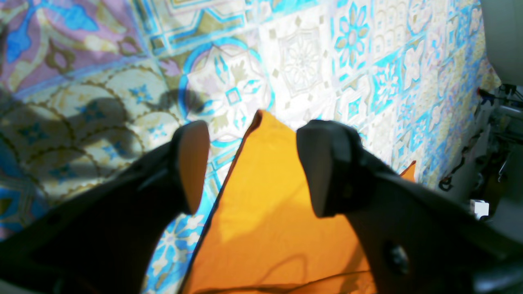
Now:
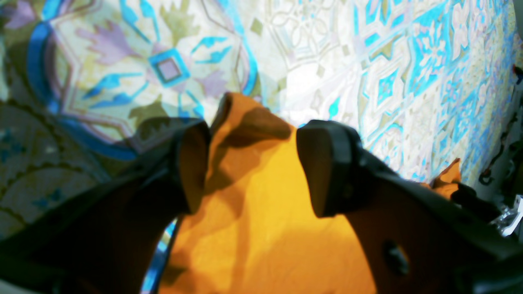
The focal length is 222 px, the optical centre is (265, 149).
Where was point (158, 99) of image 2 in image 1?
[226, 112]
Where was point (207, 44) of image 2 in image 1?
[250, 83]
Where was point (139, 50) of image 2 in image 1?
[221, 88]
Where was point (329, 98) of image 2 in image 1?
[315, 114]
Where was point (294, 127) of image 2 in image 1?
[293, 131]
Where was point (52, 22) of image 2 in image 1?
[188, 75]
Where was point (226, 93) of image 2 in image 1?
[258, 110]
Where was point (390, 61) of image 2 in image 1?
[356, 91]
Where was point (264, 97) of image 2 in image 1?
[276, 113]
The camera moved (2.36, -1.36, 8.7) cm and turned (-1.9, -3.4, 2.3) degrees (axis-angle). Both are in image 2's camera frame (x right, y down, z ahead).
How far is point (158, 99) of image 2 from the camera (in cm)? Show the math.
Same point in image 1: (226, 112)
Lens distortion: small
With the camera's turn undone = (226, 112) rotated by (1.9, 3.4, -2.3) degrees = (238, 106)
Shift in x = 238 - 158 = 80 px
Pixels from centre = 238 - 265 = -27 px
Depth = (focal length × move right - pixels from centre × move ahead) / shift = (222 × 2.36 - (-27) × 8.7) / 80 = (523.92 - (-234.9)) / 80 = 758.82 / 80 = 9.5 cm
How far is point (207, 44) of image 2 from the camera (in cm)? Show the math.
Same point in image 1: (250, 83)
Lens distortion: small
With the camera's turn undone = (250, 83) rotated by (1.9, 3.4, -2.3) degrees = (260, 75)
Shift in x = 260 - 207 = 53 px
Pixels from centre = 260 - 265 = -5 px
Depth = (focal length × move right - pixels from centre × move ahead) / shift = (222 × 2.36 - (-5) × 8.7) / 53 = (523.92 - (-43.5)) / 53 = 567.42 / 53 = 10.7 cm
